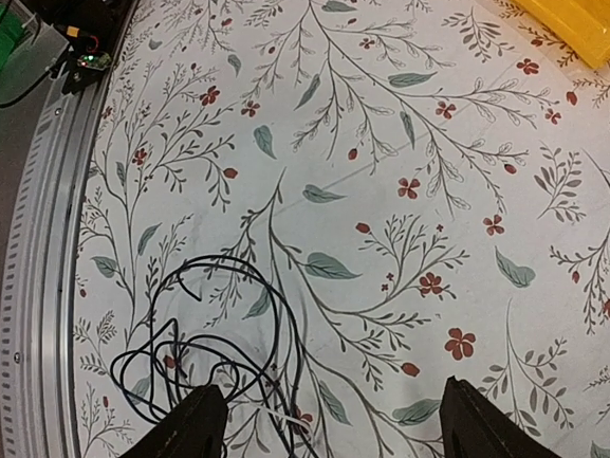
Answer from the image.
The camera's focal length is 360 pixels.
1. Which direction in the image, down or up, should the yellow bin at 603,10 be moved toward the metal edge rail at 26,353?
Down
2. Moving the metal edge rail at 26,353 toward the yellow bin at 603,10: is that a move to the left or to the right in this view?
Right
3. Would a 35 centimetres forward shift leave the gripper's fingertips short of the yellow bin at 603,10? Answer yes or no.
No
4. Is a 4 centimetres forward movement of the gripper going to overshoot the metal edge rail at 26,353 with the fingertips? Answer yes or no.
No
